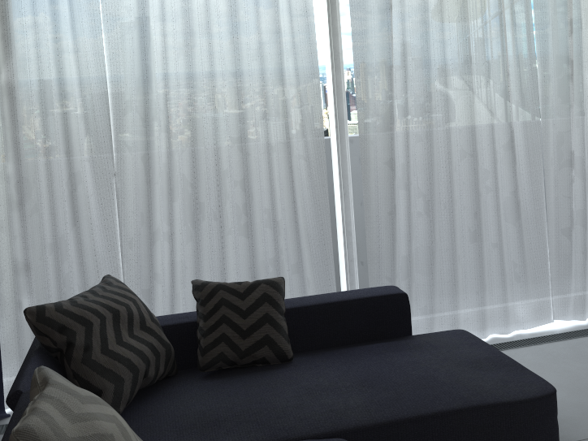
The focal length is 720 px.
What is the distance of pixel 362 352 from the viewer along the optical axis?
3155 millimetres

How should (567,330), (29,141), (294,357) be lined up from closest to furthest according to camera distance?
(294,357) → (29,141) → (567,330)

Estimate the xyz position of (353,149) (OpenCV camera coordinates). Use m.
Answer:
(0.34, -0.41, 4.10)

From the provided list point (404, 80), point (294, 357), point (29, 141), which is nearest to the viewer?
point (294, 357)

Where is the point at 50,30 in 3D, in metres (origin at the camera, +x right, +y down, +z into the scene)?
(-1.21, -0.94, 3.52)

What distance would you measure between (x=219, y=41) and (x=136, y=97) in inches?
20.8

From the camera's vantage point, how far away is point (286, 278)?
13.0 ft

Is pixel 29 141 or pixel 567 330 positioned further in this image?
pixel 567 330

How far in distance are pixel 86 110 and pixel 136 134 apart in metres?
0.27

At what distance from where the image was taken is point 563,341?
4038mm

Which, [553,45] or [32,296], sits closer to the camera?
[32,296]

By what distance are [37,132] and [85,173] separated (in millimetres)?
306

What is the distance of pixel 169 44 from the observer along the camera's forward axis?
12.0 feet

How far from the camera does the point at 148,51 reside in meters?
3.58

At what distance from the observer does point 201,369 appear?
303 centimetres

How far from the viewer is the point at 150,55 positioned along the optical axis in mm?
3608

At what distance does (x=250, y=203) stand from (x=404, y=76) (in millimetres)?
1089

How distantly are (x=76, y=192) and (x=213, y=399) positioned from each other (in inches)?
55.4

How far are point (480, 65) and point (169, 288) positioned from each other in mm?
2111

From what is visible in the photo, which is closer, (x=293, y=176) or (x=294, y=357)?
(x=294, y=357)

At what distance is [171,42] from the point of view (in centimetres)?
368

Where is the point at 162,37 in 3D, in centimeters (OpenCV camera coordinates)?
(-67, -93, 362)

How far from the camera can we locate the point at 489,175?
13.4 feet
